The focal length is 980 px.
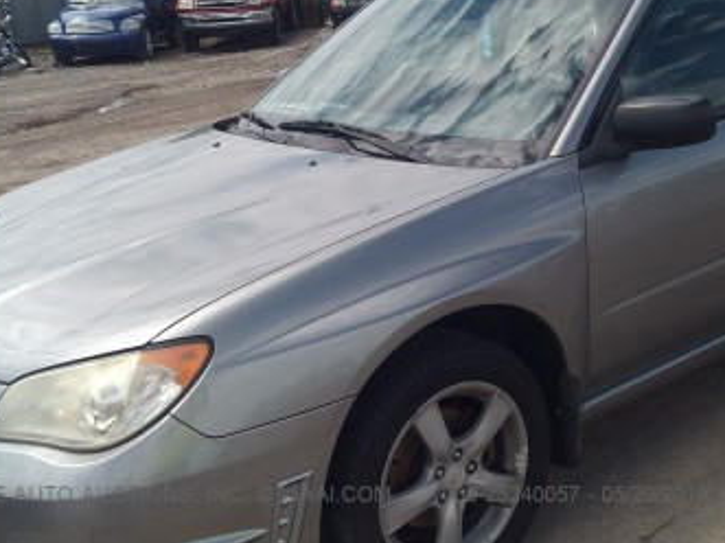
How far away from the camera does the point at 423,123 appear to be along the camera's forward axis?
307cm

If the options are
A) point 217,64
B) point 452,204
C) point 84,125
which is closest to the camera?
point 452,204

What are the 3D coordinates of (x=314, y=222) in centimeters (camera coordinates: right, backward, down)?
(-12, -256, -13)

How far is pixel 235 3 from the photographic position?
1905 centimetres

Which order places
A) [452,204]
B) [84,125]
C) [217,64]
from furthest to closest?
[217,64]
[84,125]
[452,204]

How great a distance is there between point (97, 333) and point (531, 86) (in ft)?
4.92

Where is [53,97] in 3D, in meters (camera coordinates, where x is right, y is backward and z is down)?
(-4.26, -13.78, -2.42)

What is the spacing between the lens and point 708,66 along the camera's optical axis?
10.3 ft

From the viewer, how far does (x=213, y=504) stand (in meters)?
2.18

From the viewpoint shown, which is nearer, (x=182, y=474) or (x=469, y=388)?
(x=182, y=474)

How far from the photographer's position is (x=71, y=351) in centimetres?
223

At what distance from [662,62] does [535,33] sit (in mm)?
415

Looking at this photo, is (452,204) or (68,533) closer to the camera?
(68,533)

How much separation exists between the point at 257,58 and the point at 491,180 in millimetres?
15894

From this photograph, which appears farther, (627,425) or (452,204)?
(627,425)

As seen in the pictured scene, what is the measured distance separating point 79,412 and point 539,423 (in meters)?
1.25

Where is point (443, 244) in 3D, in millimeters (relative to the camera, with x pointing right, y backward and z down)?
(207, -2481, -71)

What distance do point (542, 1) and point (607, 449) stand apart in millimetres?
1553

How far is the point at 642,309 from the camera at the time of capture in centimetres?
293

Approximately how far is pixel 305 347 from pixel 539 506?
1193mm

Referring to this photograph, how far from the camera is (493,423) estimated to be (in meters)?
2.65

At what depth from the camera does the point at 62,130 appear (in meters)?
11.0

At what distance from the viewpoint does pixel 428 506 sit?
101 inches
